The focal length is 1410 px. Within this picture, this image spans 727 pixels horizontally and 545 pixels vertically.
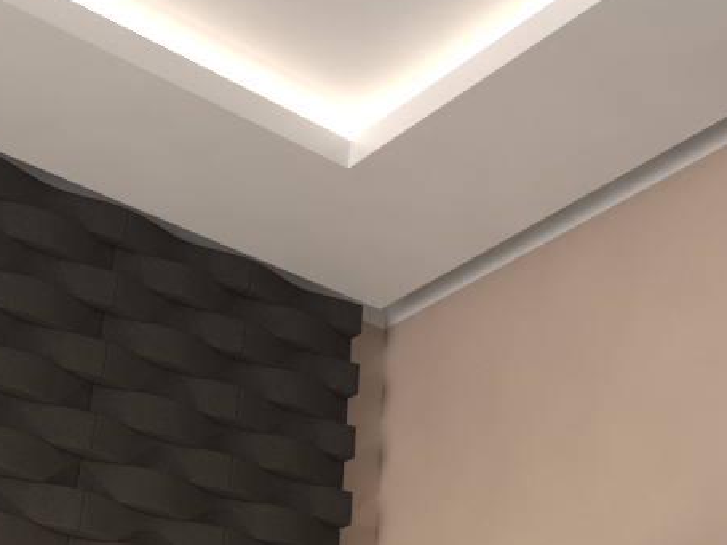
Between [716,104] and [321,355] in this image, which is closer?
[716,104]

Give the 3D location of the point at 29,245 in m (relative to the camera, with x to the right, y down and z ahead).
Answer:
(-0.83, -0.07, 3.70)

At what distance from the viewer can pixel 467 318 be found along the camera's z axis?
4.15 meters

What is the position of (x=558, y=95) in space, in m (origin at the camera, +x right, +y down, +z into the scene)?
(0.47, -0.43, 3.36)

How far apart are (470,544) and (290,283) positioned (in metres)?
0.96

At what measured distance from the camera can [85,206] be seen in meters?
3.85

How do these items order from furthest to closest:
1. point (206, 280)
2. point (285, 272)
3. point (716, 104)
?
point (285, 272) → point (206, 280) → point (716, 104)

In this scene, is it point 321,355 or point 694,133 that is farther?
point 321,355

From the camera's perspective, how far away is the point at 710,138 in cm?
356

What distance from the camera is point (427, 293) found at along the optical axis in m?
4.36

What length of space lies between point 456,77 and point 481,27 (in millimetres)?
143

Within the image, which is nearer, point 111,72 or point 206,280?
point 111,72

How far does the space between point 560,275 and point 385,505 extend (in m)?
0.87

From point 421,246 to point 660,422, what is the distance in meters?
0.97

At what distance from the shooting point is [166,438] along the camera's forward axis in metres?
3.74

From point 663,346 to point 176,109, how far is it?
1328mm

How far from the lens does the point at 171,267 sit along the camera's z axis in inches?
155

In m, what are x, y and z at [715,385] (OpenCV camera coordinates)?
(0.83, 0.27, 3.26)

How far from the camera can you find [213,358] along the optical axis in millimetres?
3934

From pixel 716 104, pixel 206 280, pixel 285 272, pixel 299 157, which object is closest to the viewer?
pixel 716 104

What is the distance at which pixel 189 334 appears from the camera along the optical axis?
153 inches

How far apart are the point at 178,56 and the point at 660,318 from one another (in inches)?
52.9

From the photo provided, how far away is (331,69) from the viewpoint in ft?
11.9
